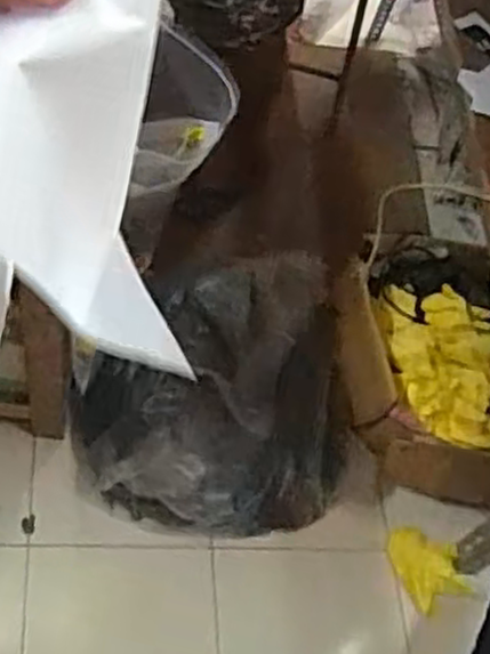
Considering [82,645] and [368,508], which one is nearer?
[82,645]

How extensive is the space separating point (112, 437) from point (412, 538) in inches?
19.87

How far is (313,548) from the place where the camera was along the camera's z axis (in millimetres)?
1412

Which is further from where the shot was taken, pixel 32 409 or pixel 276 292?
pixel 276 292

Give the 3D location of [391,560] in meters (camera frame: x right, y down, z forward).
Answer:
(0.221, 0.360, 1.416)

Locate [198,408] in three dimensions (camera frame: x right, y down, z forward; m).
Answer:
(-0.082, 0.133, 1.450)

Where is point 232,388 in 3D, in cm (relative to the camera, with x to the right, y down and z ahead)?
(-2.5, 10.1, 146.4)

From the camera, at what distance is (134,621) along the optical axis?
52.72 inches

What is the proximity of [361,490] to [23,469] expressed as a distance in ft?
1.81

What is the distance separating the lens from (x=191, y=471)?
4.353 feet

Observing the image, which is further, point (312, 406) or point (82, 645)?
point (312, 406)

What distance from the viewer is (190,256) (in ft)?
5.05

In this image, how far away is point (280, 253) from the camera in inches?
60.13

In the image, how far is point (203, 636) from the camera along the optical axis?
4.415 ft

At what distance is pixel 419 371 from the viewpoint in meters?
1.48

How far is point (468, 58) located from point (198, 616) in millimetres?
1048

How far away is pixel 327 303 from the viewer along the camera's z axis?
4.962ft

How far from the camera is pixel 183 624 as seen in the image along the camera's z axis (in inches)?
53.13

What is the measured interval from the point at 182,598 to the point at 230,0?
93.2 centimetres

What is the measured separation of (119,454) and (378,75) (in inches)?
45.37

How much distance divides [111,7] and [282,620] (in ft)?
3.86

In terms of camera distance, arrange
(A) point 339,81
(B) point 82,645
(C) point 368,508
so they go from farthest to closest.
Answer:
(A) point 339,81 > (C) point 368,508 > (B) point 82,645

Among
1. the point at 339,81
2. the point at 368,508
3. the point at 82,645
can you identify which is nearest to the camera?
the point at 82,645
